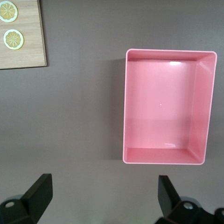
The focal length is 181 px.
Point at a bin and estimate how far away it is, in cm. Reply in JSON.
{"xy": [131, 107], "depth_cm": 59.6}
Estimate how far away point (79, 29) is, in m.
0.552
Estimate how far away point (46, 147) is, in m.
0.621
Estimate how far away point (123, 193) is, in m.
0.653
